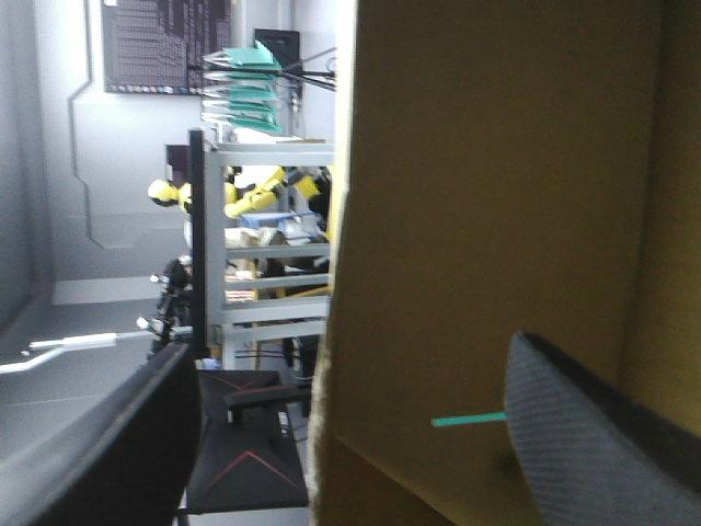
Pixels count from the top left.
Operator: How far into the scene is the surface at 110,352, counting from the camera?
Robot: 13.2 feet
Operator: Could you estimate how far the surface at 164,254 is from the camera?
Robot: 15.9 feet
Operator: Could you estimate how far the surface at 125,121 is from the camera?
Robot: 14.5 feet
